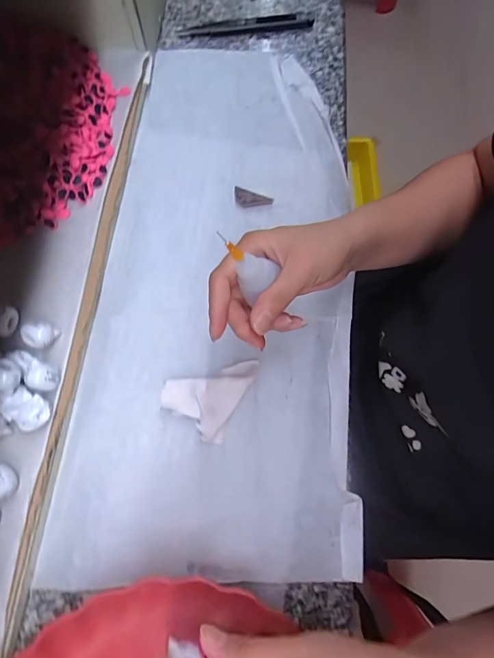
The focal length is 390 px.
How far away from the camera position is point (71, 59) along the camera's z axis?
39.1cm

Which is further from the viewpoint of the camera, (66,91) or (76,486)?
(66,91)

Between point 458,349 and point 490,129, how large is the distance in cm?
257.4

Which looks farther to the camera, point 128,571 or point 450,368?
point 450,368

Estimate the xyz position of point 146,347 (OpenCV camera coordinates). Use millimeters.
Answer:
(-88, 16, 344)

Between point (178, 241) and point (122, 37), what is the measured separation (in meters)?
0.25

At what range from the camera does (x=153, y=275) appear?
1.188 ft

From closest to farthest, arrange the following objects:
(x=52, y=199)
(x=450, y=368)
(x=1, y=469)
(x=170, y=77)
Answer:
1. (x=1, y=469)
2. (x=450, y=368)
3. (x=52, y=199)
4. (x=170, y=77)

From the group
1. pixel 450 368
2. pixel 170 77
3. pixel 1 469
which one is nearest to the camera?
pixel 1 469

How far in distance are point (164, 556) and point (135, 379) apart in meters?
0.14

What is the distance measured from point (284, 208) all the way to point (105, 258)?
0.18 metres

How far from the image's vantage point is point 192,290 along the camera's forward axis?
362 millimetres

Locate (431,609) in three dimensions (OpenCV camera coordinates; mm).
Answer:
(350, 534, 746)

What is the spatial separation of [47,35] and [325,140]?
0.954 ft

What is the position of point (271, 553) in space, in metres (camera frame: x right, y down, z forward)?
(0.019, 0.175, 0.305)

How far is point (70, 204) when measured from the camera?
362mm

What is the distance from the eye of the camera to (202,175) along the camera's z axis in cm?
38.9

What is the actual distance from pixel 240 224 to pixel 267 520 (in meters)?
0.27

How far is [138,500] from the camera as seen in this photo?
0.30 m

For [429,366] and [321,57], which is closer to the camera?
[429,366]

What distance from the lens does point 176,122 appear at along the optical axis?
406mm

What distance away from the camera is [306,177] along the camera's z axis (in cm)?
39.7

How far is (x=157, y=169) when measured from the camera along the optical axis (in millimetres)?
391
